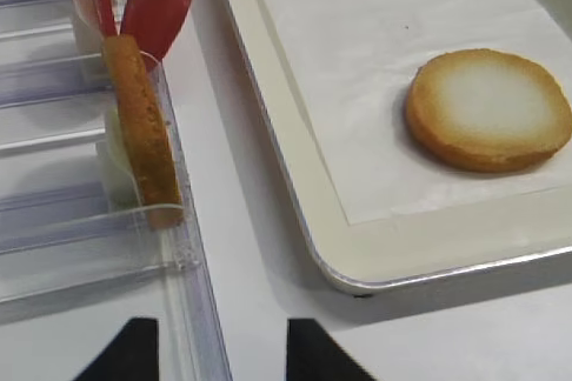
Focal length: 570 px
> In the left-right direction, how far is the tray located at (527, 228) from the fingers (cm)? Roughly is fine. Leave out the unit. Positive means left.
-17
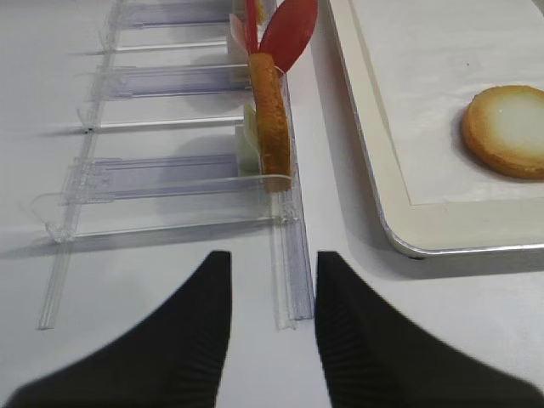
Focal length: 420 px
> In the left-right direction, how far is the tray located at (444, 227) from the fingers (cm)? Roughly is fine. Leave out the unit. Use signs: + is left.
-13
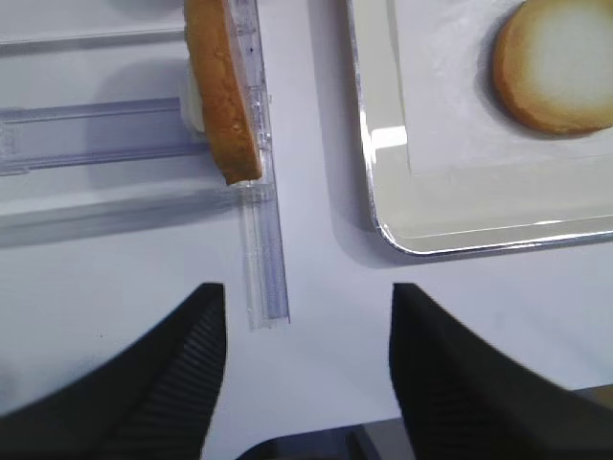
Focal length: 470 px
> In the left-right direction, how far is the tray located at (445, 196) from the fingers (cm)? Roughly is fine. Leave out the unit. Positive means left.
-9
